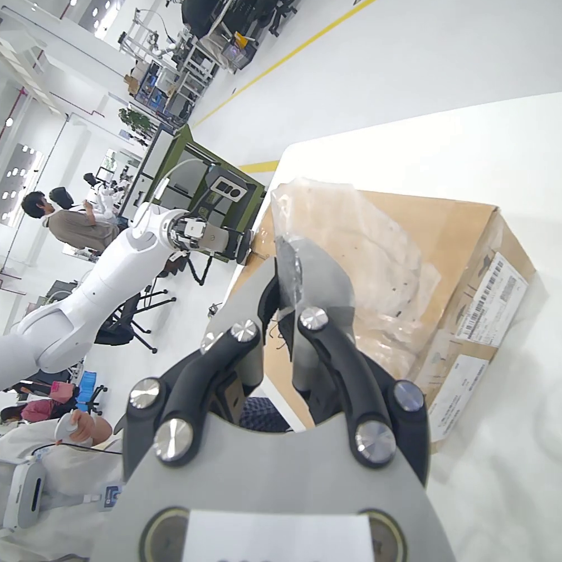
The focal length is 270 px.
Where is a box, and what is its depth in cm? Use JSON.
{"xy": [484, 268], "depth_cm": 19.9}
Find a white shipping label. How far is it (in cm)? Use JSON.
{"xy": [487, 319], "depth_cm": 23.1}
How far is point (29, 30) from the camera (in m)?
4.11
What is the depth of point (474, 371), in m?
0.26
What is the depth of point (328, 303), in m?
0.10
